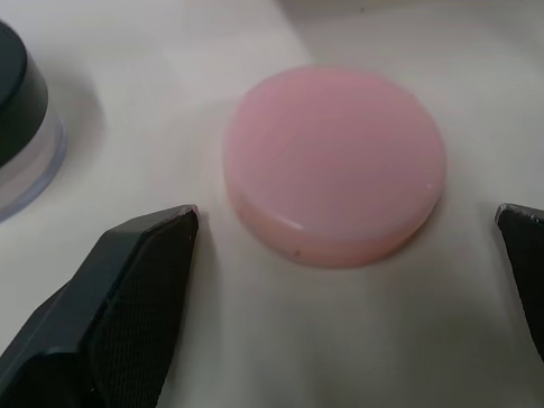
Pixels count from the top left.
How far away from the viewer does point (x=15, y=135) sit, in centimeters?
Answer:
9.9 centimeters
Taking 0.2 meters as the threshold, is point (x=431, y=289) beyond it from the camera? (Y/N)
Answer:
N
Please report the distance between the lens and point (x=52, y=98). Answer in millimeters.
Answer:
132 millimeters
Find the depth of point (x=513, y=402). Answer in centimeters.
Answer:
8.3 centimeters
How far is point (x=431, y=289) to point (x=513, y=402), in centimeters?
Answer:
2.7 centimeters
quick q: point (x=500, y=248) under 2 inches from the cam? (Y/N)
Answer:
N
